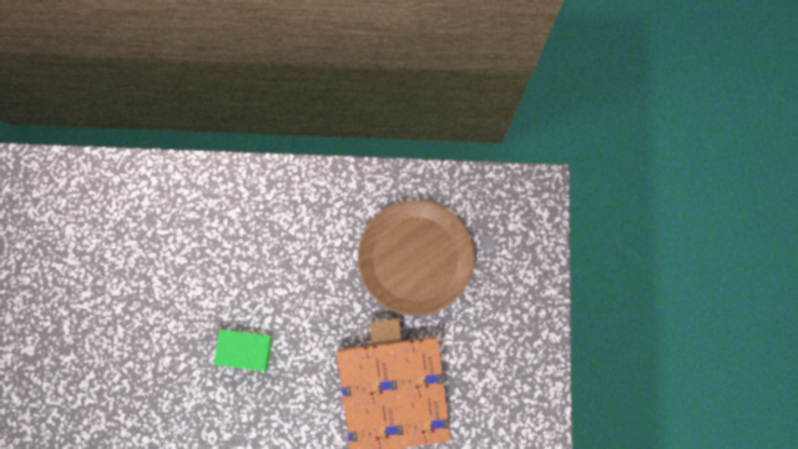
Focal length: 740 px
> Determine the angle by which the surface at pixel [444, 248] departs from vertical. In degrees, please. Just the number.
90
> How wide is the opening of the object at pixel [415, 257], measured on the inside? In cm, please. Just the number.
18
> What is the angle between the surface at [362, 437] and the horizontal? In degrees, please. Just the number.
16
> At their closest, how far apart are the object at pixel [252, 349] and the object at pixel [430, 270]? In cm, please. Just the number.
16
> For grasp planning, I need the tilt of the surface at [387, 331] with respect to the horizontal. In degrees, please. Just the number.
0
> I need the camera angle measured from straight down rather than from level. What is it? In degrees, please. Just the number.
12
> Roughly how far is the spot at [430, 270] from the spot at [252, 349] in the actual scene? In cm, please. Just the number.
30
